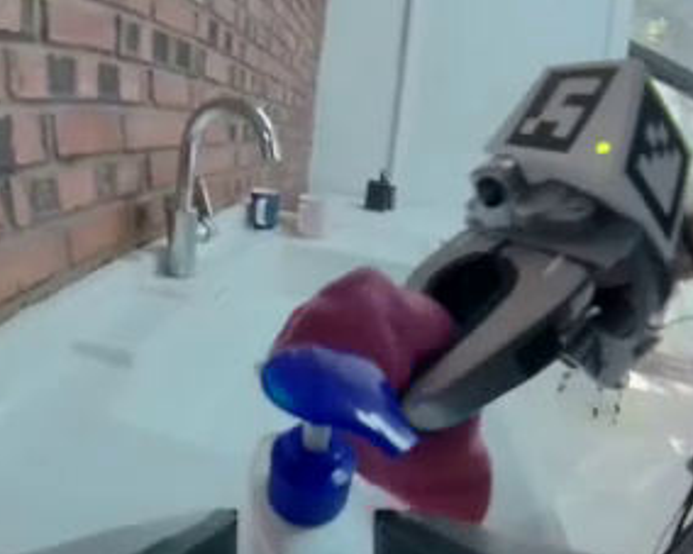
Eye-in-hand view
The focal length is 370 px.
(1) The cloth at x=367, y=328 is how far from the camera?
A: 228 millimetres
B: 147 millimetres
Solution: B
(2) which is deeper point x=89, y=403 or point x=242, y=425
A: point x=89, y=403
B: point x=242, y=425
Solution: B
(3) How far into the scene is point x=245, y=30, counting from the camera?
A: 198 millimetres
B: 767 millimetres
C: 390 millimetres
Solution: B
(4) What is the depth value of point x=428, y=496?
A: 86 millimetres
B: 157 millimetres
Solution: B
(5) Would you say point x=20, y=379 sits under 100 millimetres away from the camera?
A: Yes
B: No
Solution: B
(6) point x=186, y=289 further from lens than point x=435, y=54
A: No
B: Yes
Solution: A
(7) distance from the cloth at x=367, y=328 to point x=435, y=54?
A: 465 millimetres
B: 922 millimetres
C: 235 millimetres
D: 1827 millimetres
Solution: D
